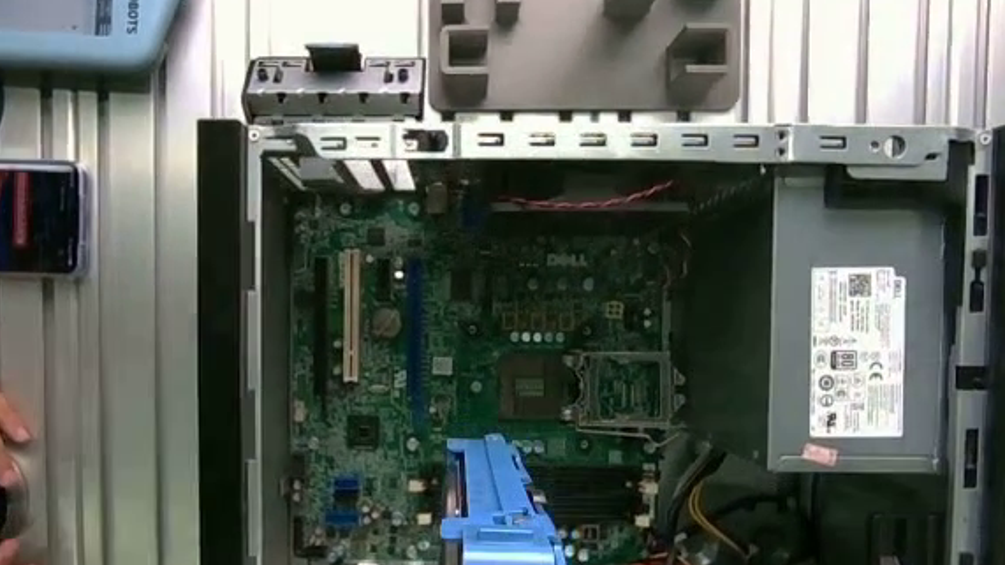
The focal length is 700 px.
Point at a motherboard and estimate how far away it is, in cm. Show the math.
Position in the image: (454, 319)
Opposite edges: (293, 379), (679, 382)
Apparent size = √((679 − 293)² + (382 − 379)²) = 386 px
True size ≈ 24.7 cm
Distance = focal length × true size / apparent size = 700 × 24.7 / 386 = 44.8 cm
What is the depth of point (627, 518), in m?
0.454
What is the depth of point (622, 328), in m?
0.453
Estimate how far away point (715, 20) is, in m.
0.461
